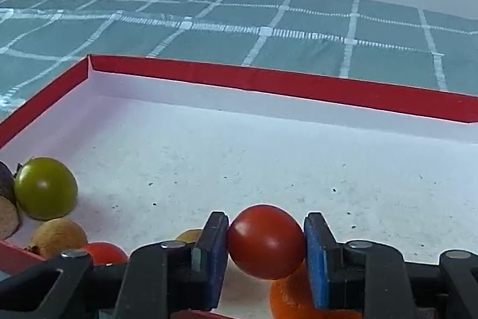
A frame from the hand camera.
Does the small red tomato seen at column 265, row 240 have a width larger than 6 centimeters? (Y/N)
N
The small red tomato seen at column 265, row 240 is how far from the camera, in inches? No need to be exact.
Close to 5 inches.
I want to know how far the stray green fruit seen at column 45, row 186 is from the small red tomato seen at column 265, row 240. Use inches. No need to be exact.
Roughly 6 inches.
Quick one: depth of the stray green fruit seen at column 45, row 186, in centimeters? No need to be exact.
It's roughly 21 centimeters from the lens.
